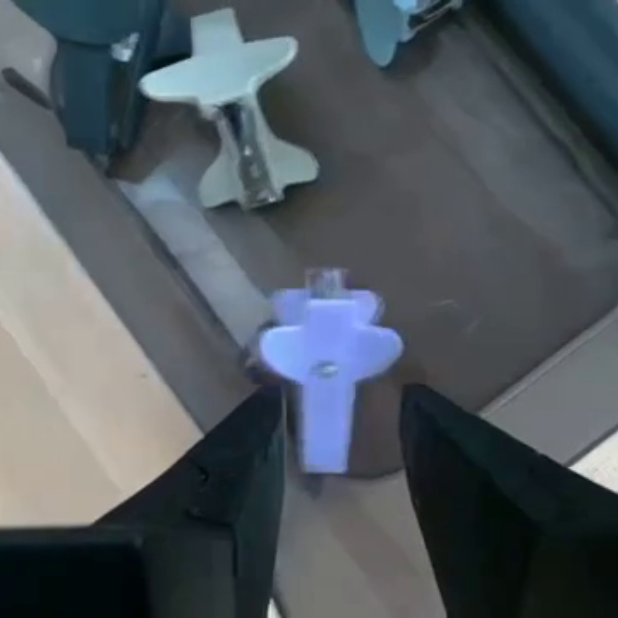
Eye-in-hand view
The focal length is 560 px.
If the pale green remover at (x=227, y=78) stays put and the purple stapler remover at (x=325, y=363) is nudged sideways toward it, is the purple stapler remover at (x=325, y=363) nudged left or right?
Left

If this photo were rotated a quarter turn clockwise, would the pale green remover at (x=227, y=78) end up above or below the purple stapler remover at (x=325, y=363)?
Above

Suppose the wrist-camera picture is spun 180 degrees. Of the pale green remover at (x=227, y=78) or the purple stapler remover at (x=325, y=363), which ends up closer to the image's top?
The purple stapler remover

